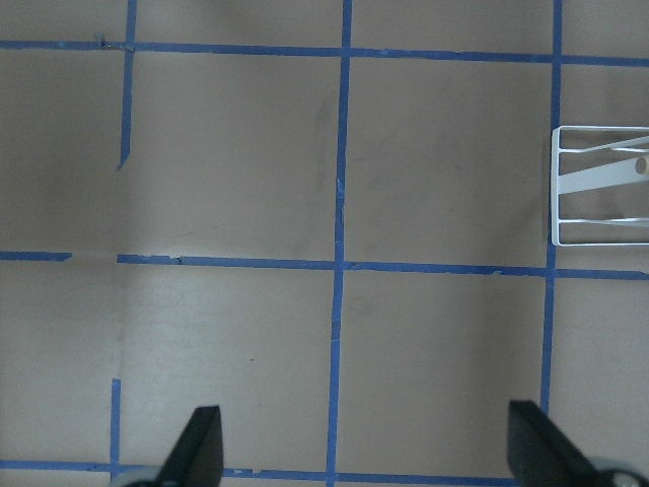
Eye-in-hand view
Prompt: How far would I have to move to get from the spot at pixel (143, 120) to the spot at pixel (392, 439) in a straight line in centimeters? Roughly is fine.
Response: 46 cm

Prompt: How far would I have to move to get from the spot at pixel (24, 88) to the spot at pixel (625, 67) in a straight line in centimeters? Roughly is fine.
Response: 68 cm

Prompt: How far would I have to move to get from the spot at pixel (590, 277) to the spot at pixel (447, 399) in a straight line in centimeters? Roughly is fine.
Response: 21 cm

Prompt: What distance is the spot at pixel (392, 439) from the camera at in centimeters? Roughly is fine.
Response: 53 cm

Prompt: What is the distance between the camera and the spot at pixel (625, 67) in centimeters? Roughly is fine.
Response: 52 cm

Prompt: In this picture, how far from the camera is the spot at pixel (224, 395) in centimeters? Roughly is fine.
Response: 53 cm

